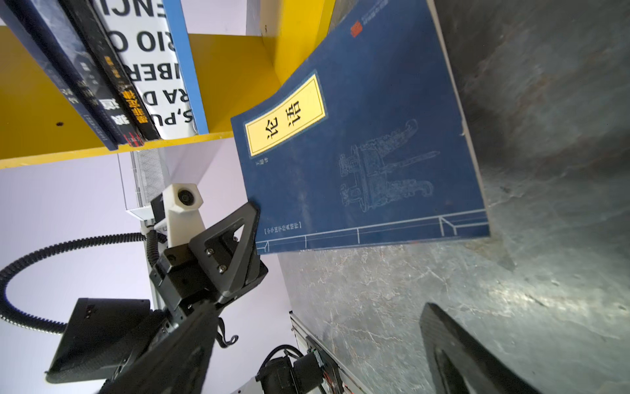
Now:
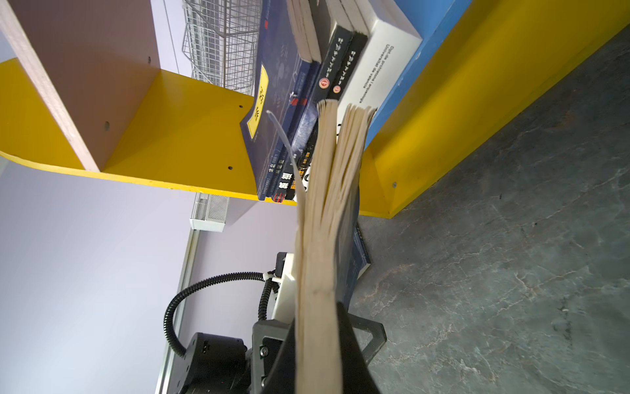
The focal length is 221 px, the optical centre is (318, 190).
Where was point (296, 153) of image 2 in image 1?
[82, 60]
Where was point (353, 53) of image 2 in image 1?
out of view
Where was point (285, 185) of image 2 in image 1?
[124, 119]
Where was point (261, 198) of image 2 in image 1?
[111, 148]
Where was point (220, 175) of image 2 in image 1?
[45, 135]
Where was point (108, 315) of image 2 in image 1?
hidden
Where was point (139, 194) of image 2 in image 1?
[68, 206]
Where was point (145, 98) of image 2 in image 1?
out of view
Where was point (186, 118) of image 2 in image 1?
out of view
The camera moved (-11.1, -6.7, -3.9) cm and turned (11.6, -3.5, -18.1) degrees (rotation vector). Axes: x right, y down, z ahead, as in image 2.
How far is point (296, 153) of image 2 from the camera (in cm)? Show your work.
Same point in image 1: (82, 60)
Lens distortion: small, but non-square pixels can throw off triangulation
Depth by eye ≈ 23.4 cm
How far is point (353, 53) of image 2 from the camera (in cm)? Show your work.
Same point in image 1: out of view, so can't triangulate
Depth by eye ≈ 16.3 cm
